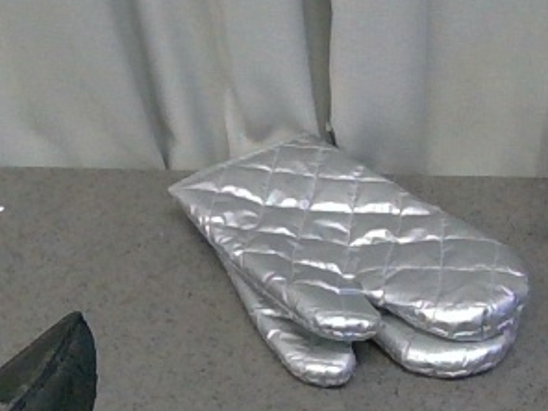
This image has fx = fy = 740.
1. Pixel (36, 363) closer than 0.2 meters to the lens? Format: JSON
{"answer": true}
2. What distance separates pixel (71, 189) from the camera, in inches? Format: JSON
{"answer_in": 26.3}
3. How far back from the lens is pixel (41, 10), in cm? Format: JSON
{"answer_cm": 61.4}
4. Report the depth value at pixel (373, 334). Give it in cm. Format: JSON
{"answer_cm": 44.7}
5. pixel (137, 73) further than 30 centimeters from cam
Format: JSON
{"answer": true}
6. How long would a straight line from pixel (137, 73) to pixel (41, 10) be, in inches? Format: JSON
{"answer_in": 3.6}
